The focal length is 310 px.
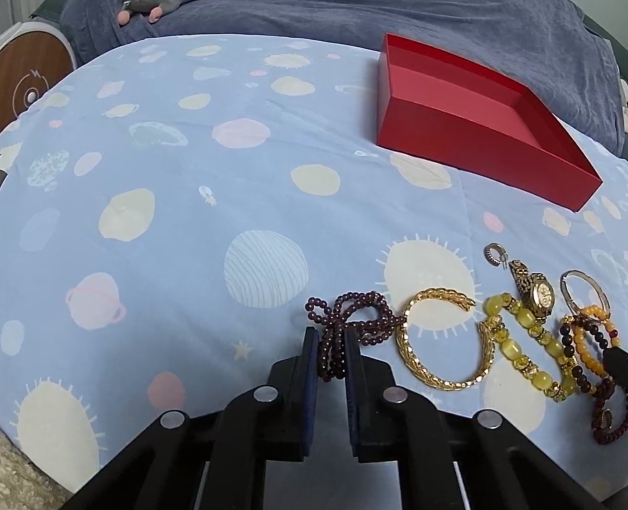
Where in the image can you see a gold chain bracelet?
(409, 356)

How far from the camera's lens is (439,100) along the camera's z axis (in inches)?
12.76

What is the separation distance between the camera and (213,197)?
0.19 metres

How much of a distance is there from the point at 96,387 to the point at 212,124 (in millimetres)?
219

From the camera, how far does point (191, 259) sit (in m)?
0.16

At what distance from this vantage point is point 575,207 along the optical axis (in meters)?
0.23

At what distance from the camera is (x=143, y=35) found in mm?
686

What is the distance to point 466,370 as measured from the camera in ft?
0.46

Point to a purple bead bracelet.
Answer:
[359,310]

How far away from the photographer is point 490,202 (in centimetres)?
22.1

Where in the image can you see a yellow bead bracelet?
[519,345]

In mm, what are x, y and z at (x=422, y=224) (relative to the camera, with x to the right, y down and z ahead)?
(72, -20, 196)

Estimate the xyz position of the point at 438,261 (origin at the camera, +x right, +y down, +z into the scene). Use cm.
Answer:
(7.7, 0.4, 17.9)

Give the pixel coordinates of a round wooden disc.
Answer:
(21,81)

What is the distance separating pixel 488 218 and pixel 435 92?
0.737 ft

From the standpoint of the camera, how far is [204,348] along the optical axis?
134 millimetres

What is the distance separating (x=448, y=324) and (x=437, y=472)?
12.1cm

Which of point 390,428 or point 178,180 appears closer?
point 390,428

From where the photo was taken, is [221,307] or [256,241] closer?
[221,307]

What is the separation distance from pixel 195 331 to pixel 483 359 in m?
0.15
